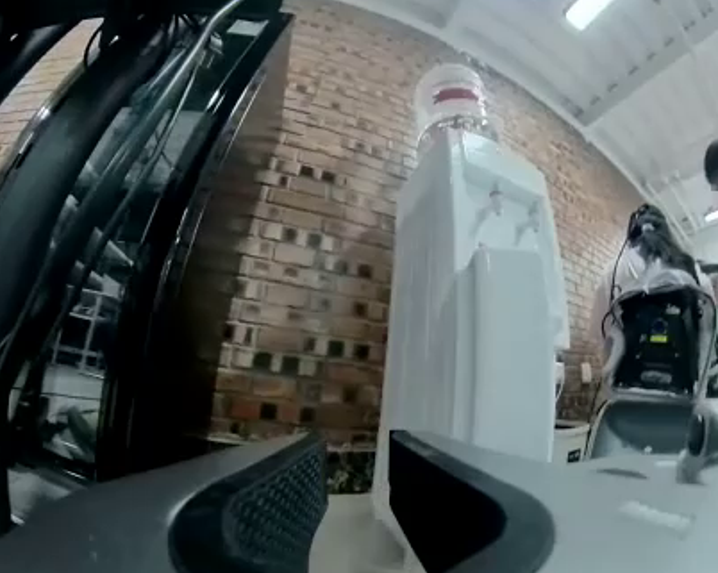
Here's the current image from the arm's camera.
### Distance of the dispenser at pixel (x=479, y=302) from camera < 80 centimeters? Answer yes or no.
Yes.

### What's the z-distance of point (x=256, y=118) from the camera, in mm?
About 460 millimeters from the camera.

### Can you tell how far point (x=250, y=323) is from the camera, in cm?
Roughly 64.5 centimeters from the viewpoint.

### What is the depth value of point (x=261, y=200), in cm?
About 74.8 centimeters.

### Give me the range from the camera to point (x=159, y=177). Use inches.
The depth is 10.6 inches.

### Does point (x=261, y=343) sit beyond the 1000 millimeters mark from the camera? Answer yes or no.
No.

